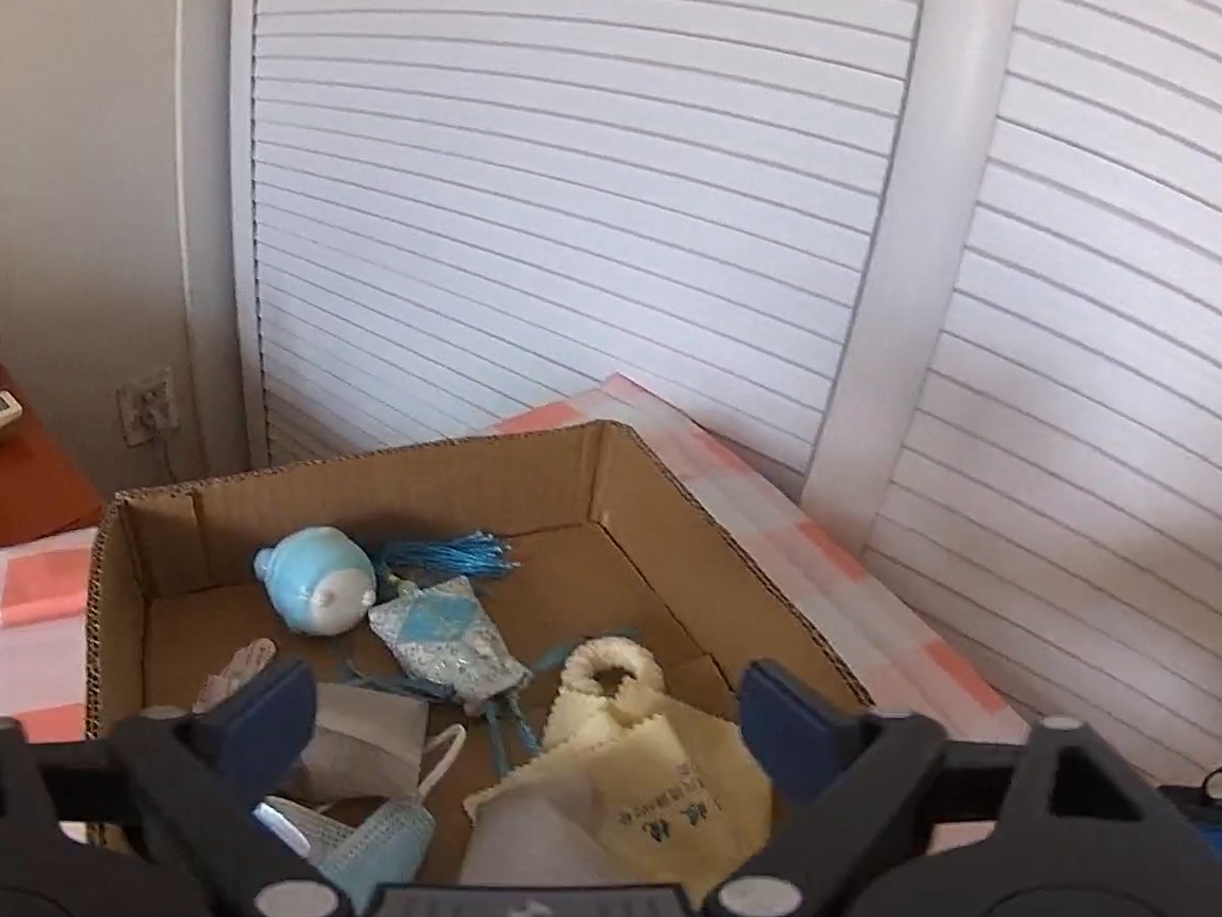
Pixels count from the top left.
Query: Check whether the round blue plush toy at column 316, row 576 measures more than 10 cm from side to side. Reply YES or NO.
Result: NO
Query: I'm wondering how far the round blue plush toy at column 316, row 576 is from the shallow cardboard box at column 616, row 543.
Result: 16.9 cm
